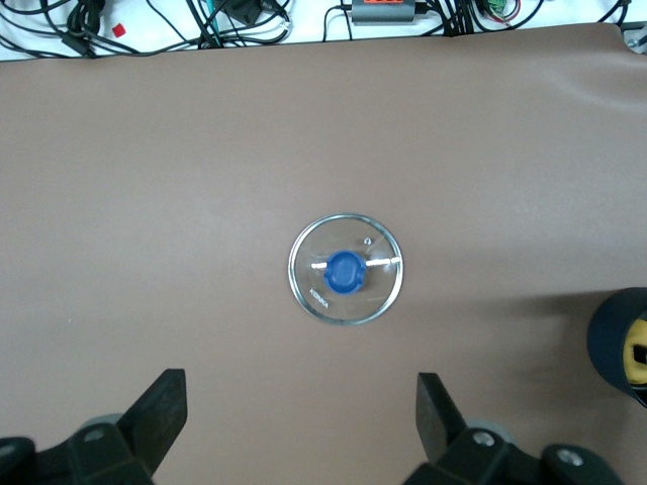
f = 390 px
Q: do i go right to grab the blue knob?
A: yep
Q: How far must I push the gripper forward so the fingertips line up with the blue knob?
A: 0.374 metres
